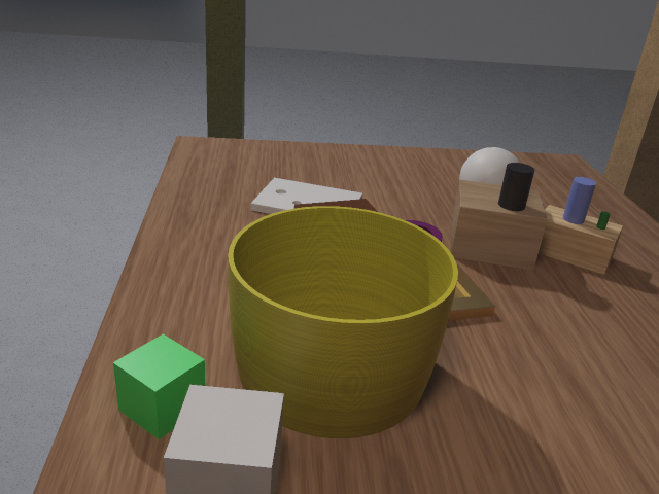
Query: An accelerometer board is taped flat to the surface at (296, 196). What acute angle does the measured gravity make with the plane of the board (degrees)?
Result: 89°
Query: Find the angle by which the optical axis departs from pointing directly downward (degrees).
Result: 61°
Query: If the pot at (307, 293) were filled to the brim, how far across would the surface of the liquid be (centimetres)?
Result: 13.4 cm
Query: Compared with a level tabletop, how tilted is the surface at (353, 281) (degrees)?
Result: 84°
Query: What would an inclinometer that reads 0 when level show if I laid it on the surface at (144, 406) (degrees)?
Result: 90°
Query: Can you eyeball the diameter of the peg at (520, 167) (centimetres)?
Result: 2.4 cm
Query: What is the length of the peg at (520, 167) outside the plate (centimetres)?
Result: 3.6 cm
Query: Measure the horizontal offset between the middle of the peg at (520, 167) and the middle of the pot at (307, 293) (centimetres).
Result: 23.9 cm
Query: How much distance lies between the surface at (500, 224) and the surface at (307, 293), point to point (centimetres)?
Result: 19.7 cm
